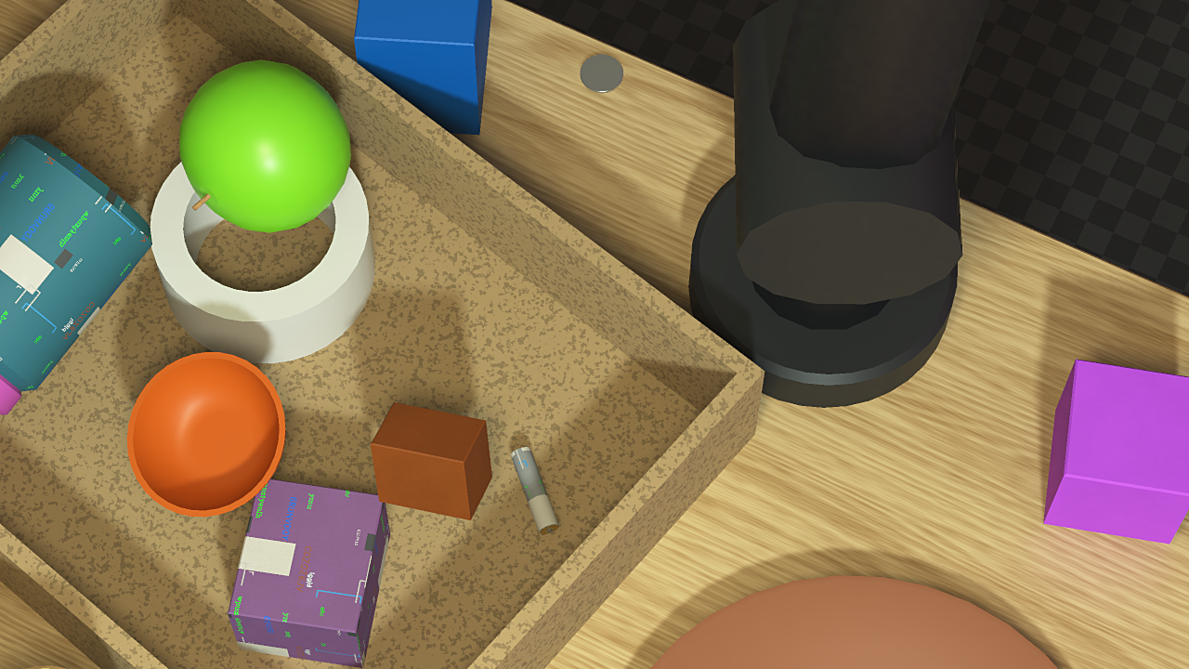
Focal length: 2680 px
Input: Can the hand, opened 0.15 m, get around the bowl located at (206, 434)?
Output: yes
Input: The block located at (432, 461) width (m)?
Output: 0.06 m
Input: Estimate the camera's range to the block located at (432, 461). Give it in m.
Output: 1.24 m
